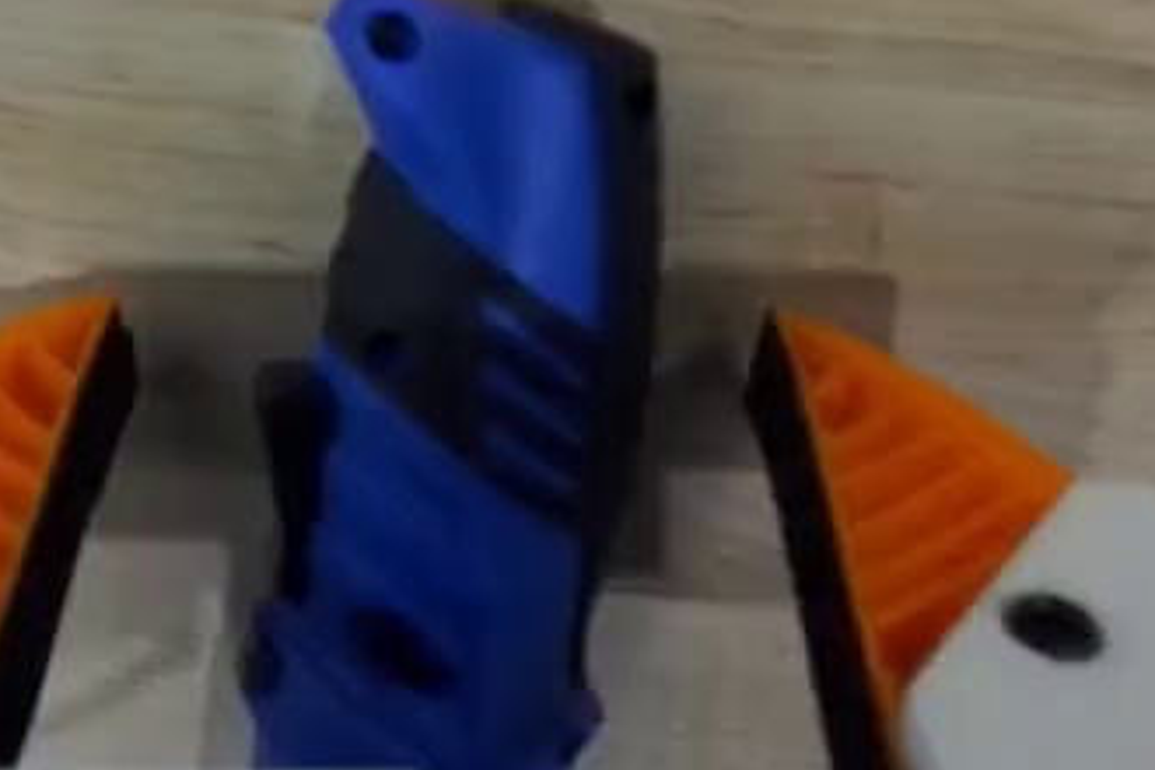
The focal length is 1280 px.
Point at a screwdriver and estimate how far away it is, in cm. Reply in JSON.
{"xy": [474, 386], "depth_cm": 17.0}
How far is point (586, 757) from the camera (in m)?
0.227
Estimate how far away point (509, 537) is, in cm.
17.5
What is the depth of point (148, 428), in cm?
21.0
